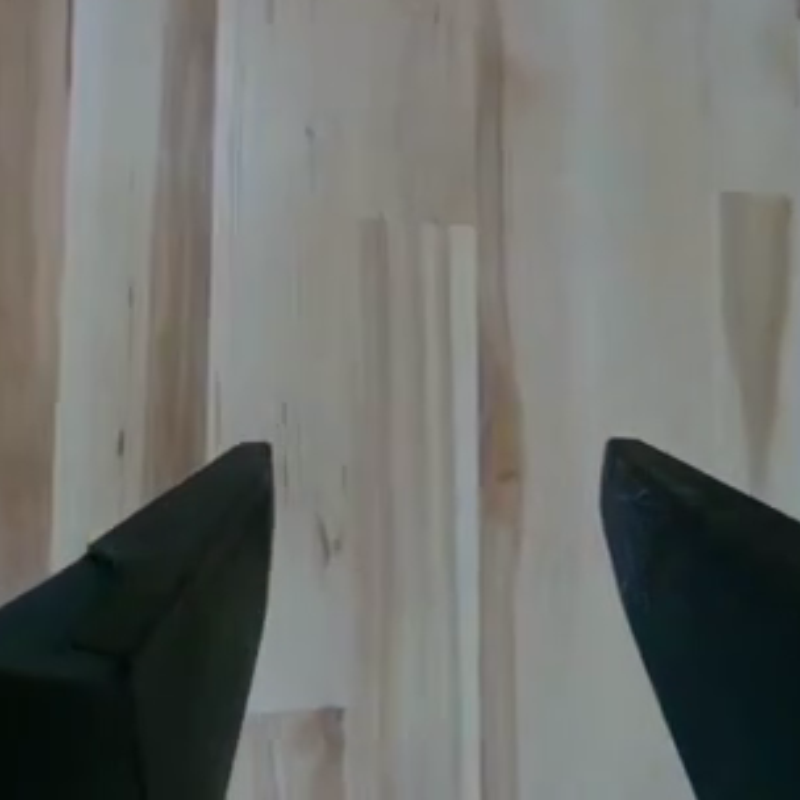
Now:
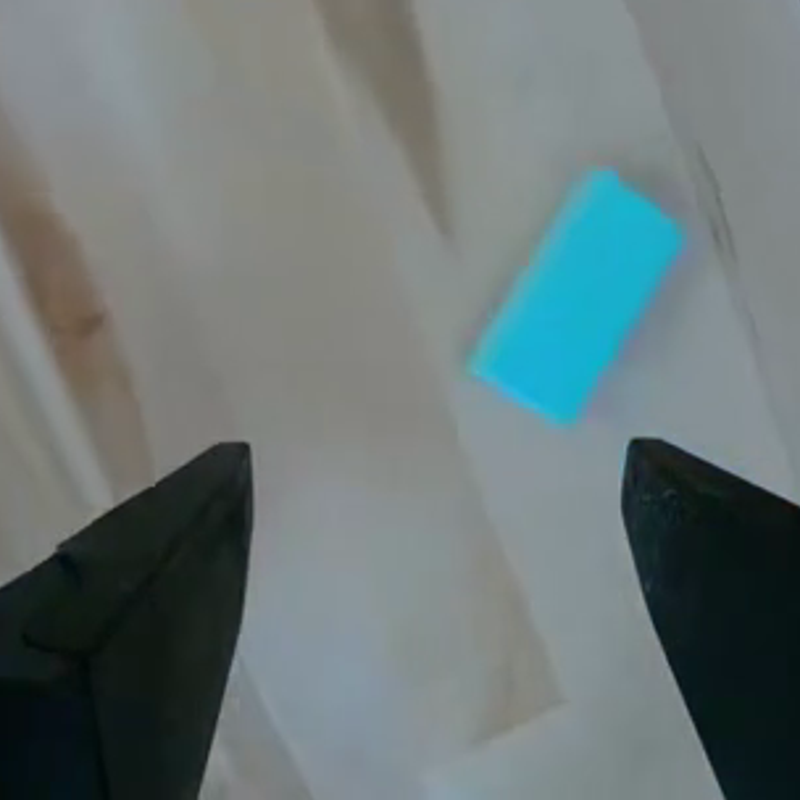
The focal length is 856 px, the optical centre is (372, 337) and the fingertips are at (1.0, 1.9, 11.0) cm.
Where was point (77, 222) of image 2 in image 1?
[526, 395]
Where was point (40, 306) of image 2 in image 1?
[483, 450]
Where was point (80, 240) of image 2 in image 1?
[524, 409]
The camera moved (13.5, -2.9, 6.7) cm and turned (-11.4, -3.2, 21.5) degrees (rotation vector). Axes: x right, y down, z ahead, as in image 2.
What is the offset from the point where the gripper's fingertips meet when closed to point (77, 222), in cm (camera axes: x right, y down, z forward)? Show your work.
Same point in image 1: (526, 395)
Lens distortion: small
Corrected for the turn = (526, 395) rotated by (11.4, 3.2, -21.5) degrees = (556, 156)
Disparity in x = 556 - 77 = 479 px
Pixels from centre = 556 - 372 = 184 px
Depth = (focal length × move right - pixels from centre × move ahead) / disparity = (856 × 13.5 - 184 × 6.7) / 479 = (11556 - 1232.8) / 479 = 10323.2 / 479 = 21.6 cm
Right of the camera = (x - centre x) × depth / focal length = (77 - 372) × 21.6 / 856 = -7.4 cm
Down from the camera = (y - centre y) × depth / focal length = (222 - 337) × 21.6 / 856 = -2.9 cm
Offset = (right, down, depth) - fingertips = (-7.4, -2.9, 21.6) - (1.0, 1.9, 11.0) = (-8.4, -4.8, 10.6) cm
If I closed now, would that point be between the fingertips? no
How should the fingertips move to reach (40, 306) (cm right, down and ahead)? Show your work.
Same point in image 1: (483, 450)
Lens distortion: small
Corrected for the turn = (483, 450) rotated by (11.4, 3.2, -21.5) degrees = (533, 225)
Disparity in x = 533 - 40 = 493 px
Pixels from centre = 533 - 372 = 161 px
Depth = (focal length × move right - pixels from centre × move ahead) / disparity = (856 × 13.5 - 161 × 6.7) / 493 = (11556 - 1078.7) / 493 = 10477.3 / 493 = 21.3 cm
Right of the camera = (x - centre x) × depth / focal length = (40 - 372) × 21.3 / 856 = -8.3 cm
Down from the camera = (y - centre y) × depth / focal length = (306 - 337) × 21.3 / 856 = -0.8 cm
Offset = (right, down, depth) - fingertips = (-8.3, -0.8, 21.3) - (1.0, 1.9, 11.0) = (-9.3, -2.7, 10.3) cm
If I closed now, would that point be between the fingertips? no
